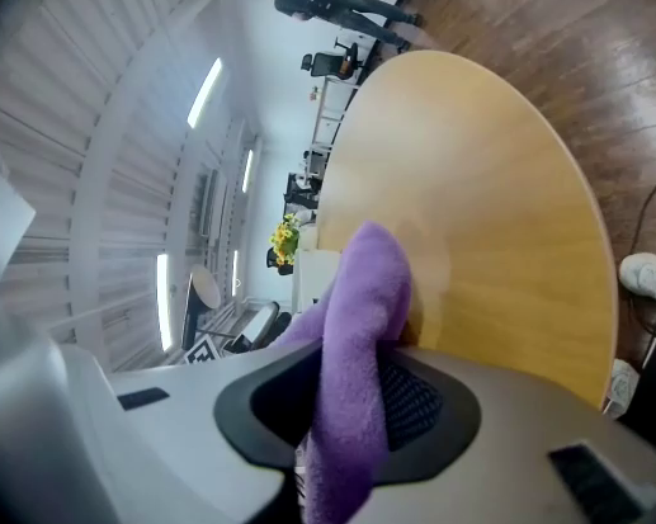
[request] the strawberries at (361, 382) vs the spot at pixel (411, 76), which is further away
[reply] strawberries not found
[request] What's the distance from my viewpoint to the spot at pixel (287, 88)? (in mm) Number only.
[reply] 2916
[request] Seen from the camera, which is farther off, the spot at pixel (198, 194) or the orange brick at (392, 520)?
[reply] no orange brick in view
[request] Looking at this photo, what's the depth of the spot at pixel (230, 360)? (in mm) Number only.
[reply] 72
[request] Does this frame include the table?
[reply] yes
